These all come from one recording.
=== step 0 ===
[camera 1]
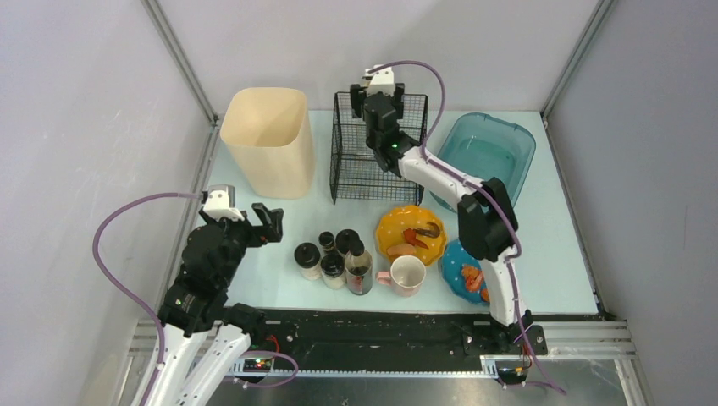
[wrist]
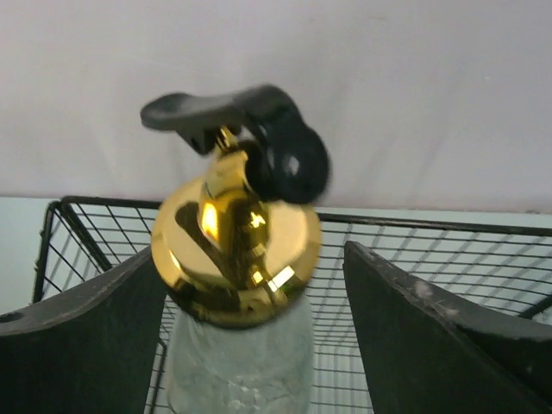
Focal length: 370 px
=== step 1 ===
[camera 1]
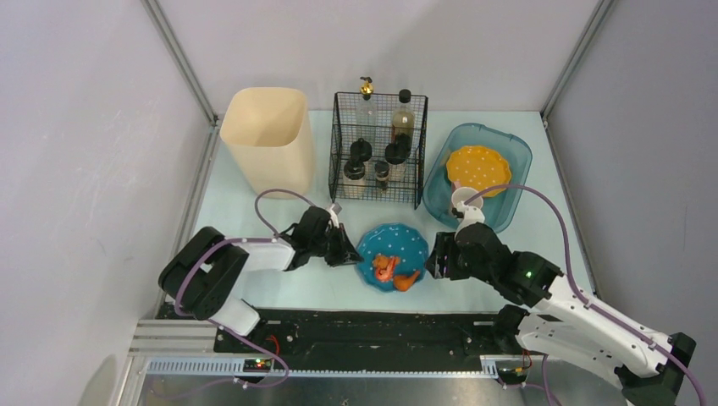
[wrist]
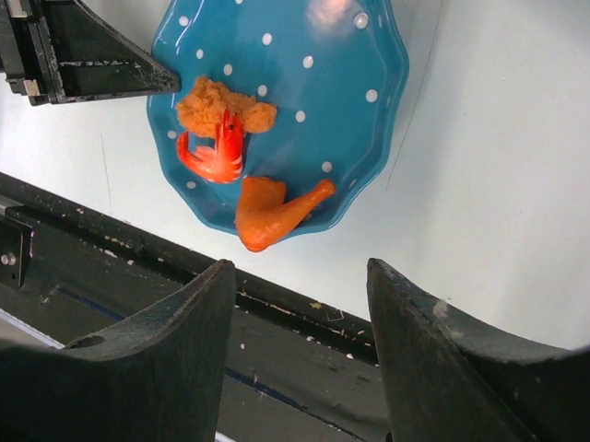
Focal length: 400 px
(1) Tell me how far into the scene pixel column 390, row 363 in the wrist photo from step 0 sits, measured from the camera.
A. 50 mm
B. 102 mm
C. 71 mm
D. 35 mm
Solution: B.
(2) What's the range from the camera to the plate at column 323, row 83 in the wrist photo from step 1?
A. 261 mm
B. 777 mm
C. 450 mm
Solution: A.
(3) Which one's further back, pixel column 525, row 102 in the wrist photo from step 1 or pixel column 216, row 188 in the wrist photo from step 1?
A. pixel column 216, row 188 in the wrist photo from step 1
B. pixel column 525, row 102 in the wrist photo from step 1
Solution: A.
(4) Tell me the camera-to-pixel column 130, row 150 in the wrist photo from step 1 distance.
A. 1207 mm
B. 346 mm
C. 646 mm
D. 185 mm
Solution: B.
